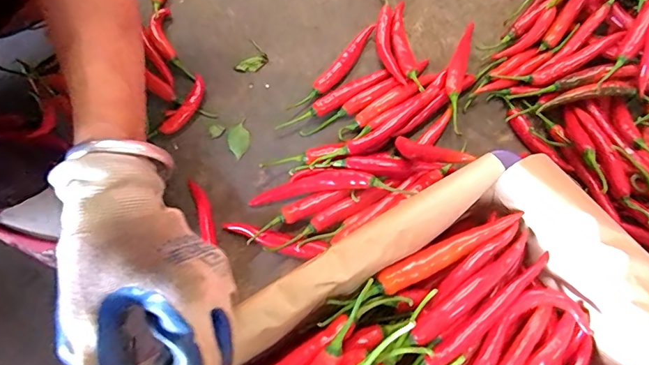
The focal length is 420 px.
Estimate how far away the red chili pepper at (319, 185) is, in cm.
42.9
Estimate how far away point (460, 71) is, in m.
0.492
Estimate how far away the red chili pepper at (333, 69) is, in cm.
50.8
